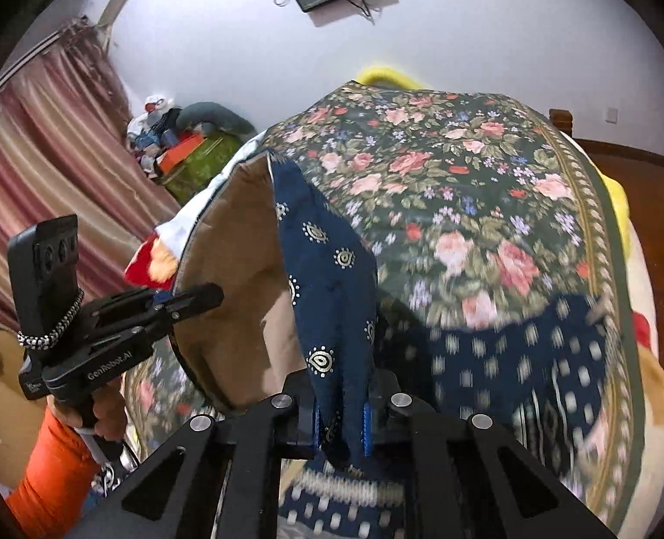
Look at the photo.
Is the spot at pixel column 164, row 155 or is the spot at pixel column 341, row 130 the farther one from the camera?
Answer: spot at pixel column 164, row 155
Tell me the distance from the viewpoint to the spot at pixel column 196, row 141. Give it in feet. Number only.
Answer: 4.4
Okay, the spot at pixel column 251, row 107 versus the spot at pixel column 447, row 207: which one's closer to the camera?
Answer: spot at pixel column 447, row 207
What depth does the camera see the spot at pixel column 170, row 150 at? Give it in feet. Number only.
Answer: 4.0
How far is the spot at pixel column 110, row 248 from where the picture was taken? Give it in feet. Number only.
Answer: 4.3
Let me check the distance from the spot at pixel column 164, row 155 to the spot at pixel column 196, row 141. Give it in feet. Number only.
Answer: 0.7
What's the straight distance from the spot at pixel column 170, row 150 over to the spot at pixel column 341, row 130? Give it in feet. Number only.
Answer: 4.0
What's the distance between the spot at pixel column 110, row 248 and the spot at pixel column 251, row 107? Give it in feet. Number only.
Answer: 4.3
